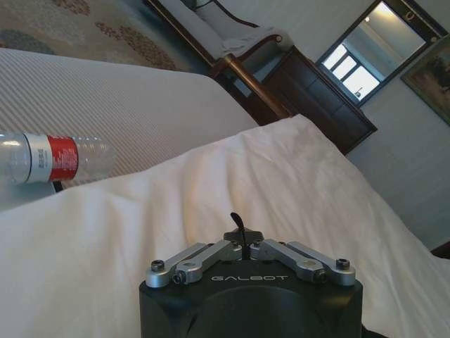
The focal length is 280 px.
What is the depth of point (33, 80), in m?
0.513
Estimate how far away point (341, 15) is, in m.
2.899
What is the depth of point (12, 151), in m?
0.322
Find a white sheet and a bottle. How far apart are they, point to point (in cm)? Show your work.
White sheet: at (79, 248), depth ≈ 16.3 cm
Bottle: at (31, 158), depth ≈ 33.1 cm
Offset across the image ≈ 16.0 cm
Depth offset = 33.1 - 16.3 = 16.8 cm
Total distance = sqrt(offset across the image^2 + depth offset^2) = sqrt(16.0^2 + 16.8^2) = 23.2 cm
